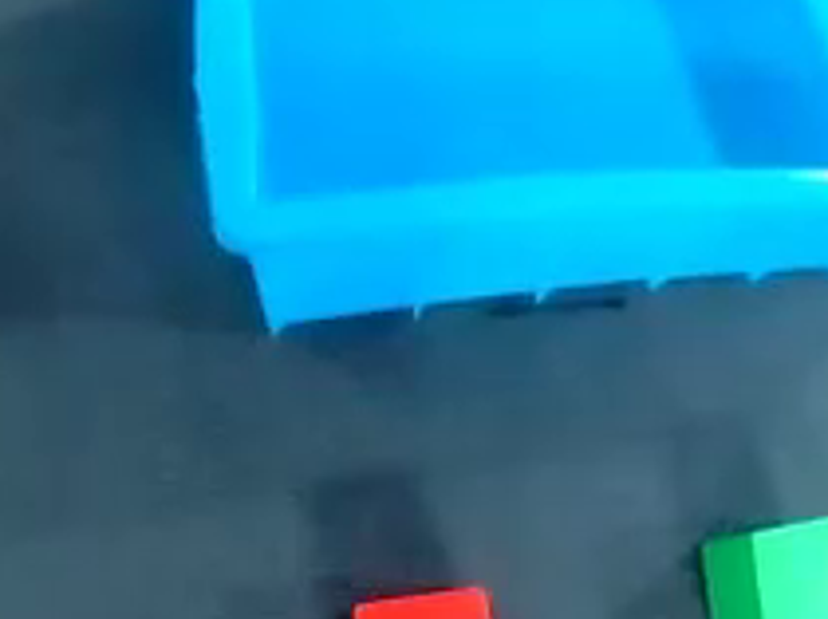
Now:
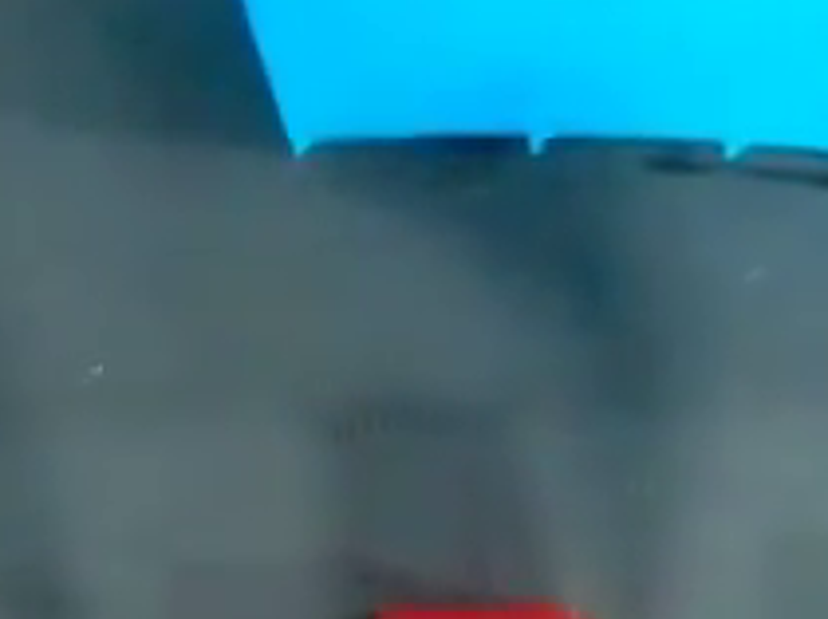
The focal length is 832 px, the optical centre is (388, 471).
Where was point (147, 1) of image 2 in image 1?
[167, 232]
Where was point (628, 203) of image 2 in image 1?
[478, 338]
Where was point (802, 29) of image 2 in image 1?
[555, 238]
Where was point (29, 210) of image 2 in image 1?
[111, 377]
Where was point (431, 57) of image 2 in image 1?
[354, 279]
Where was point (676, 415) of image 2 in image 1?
[521, 464]
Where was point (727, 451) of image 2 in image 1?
[557, 482]
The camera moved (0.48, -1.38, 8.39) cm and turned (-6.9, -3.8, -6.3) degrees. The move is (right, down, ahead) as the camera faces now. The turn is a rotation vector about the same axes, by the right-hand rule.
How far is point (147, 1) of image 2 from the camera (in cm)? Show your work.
Match in image 1: (167, 232)
Lens distortion: too large to triangulate
Depth by eye ~ 12.5 cm
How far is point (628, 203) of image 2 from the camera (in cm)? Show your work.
Match in image 1: (478, 338)
Lens distortion: too large to triangulate
Depth by eye ~ 12.4 cm
